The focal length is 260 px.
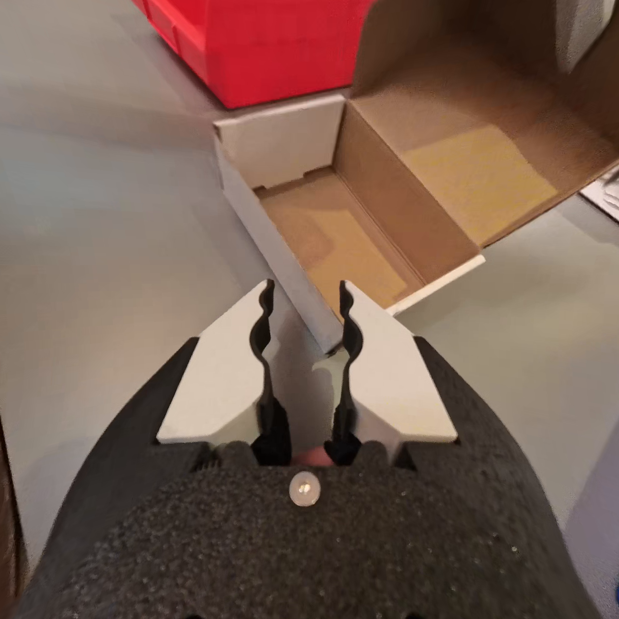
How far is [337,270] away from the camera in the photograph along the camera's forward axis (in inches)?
7.83

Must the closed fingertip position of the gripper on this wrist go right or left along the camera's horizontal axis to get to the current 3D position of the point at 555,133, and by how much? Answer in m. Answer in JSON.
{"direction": "right", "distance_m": 0.155}

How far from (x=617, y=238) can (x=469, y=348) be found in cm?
25.7

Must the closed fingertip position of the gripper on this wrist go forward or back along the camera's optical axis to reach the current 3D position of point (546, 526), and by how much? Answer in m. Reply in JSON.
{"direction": "back", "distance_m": 0.104}

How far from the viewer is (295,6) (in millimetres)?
234

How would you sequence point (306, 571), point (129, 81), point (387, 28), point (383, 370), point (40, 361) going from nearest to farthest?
point (306, 571) < point (383, 370) < point (40, 361) < point (387, 28) < point (129, 81)

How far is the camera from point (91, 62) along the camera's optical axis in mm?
282

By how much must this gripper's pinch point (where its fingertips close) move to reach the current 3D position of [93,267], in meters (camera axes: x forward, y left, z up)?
(0.024, 0.146, 0.013)

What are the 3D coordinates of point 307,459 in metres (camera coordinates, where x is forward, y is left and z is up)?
(0.143, 0.001, -0.083)

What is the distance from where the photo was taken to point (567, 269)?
24.7 cm

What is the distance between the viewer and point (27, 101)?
239mm

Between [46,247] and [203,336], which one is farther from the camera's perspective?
[46,247]

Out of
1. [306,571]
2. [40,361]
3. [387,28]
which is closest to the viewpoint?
[306,571]

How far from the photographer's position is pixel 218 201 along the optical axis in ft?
0.723

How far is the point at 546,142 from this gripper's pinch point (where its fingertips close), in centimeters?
17.5

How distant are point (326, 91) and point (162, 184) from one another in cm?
25.4

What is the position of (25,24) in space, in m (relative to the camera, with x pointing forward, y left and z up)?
(0.295, 0.323, 0.324)

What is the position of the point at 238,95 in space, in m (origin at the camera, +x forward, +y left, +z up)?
(0.272, 0.074, 0.224)

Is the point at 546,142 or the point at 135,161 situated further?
the point at 135,161

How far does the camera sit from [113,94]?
0.863 feet

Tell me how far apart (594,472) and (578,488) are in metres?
0.018

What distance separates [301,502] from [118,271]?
0.629 ft

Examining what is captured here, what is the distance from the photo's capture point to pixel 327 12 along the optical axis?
0.252 m

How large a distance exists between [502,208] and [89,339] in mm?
264

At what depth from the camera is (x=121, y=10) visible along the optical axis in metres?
0.345

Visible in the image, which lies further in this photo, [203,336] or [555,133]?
[555,133]

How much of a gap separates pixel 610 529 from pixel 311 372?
0.193 m
